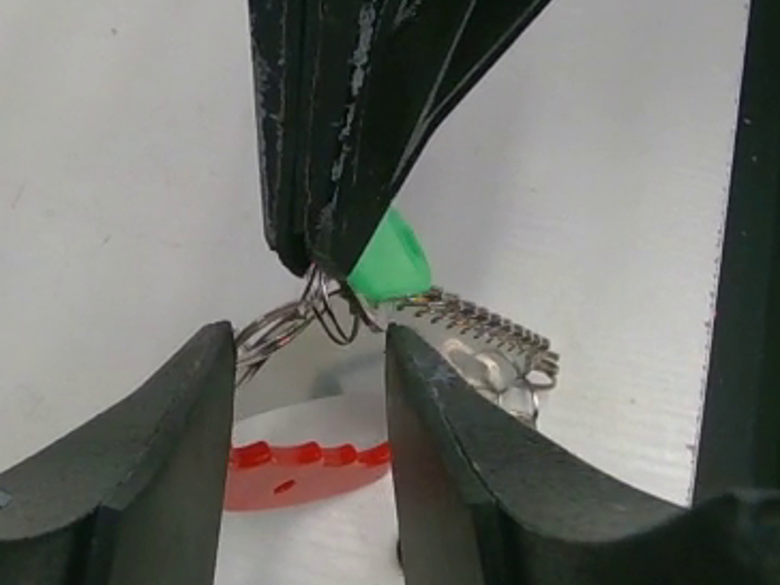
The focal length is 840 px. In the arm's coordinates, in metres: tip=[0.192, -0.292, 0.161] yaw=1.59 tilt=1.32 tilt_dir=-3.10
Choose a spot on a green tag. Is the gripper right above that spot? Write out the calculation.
Green tag: at (393, 266)
Spot straight below the gripper: (343, 478)
Error right in the image: about 0.015 m
Error up in the image: about 0.013 m
Image right, in the arm's axes = (cos(yaw), sin(yaw)) = (cos(1.59), sin(1.59)) = (-0.019, 1.000)
Image up, in the arm's axes = (-sin(yaw), cos(yaw)) = (-1.000, -0.019)
Move = error right * image right + error up * image up = 0.015 * (-0.019, 1.000) + 0.013 * (-1.000, -0.019) = (-0.013, 0.015) m
Target = tip + move = (0.192, -0.292) + (-0.013, 0.015) = (0.179, -0.277) m
Distance to move = sqrt((-0.013)^2 + 0.015^2) = 0.01985 m
Lined up (within 0.02 m)? 0.01985 < 0.02, so yes
